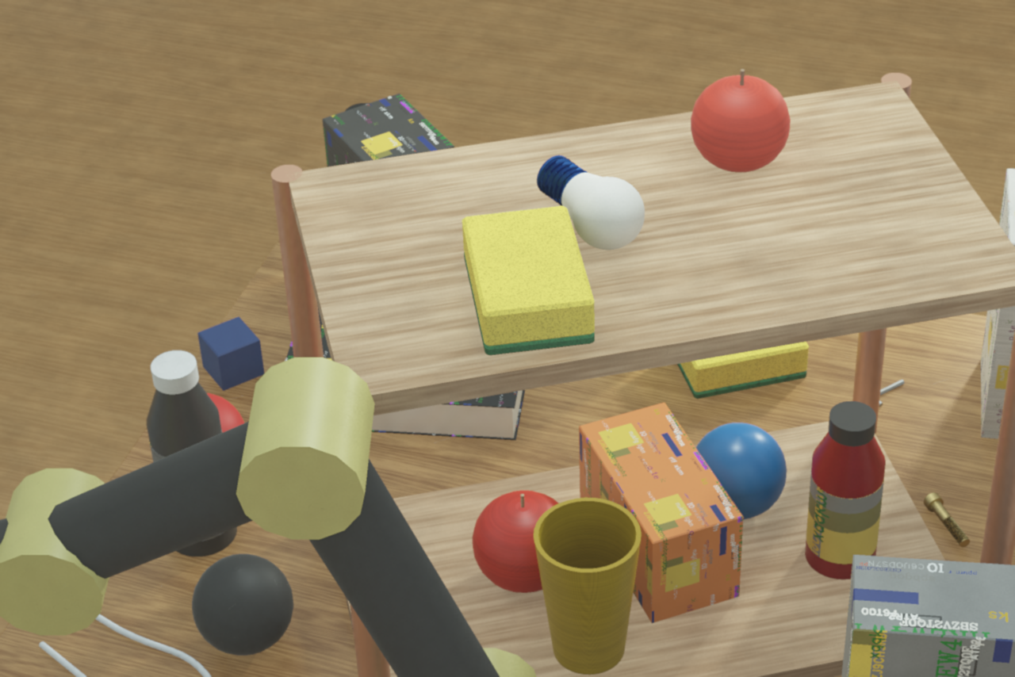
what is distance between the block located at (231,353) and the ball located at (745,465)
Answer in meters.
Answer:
about 0.42 meters
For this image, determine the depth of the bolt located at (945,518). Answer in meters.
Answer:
about 1.46 meters
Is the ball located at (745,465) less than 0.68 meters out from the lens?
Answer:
no
